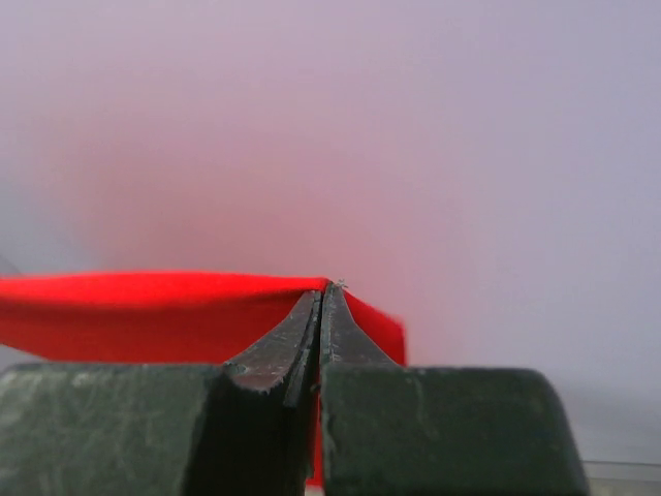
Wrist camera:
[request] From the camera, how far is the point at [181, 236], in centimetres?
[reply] Around 46.7 cm.
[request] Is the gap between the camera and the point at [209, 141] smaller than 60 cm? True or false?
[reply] true
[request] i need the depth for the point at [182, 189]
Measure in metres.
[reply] Depth: 0.410 m.
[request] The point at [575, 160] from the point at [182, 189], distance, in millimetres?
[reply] Somewhere around 345 mm.
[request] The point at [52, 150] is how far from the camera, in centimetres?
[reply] About 44.1 cm from the camera.
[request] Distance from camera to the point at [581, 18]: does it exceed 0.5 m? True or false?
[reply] false
